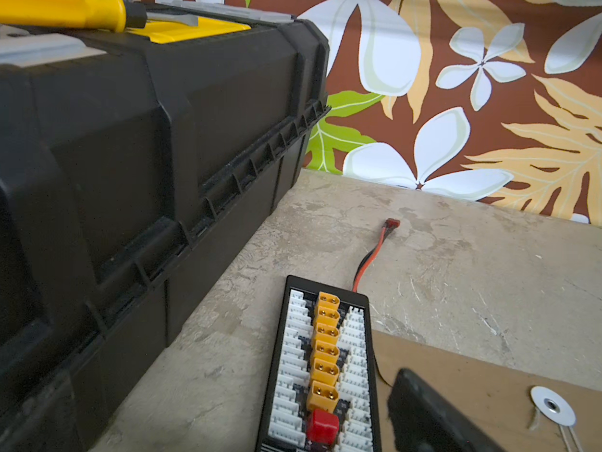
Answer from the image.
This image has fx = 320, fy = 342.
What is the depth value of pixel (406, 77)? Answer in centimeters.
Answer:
45.9 centimeters
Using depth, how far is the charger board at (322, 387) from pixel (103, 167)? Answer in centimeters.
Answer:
16.9 centimeters
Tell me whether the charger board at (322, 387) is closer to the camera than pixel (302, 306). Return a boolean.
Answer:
true
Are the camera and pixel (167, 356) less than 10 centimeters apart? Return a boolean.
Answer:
false
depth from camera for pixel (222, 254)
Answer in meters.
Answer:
0.254 meters
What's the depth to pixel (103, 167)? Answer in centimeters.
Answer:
10.4 centimeters
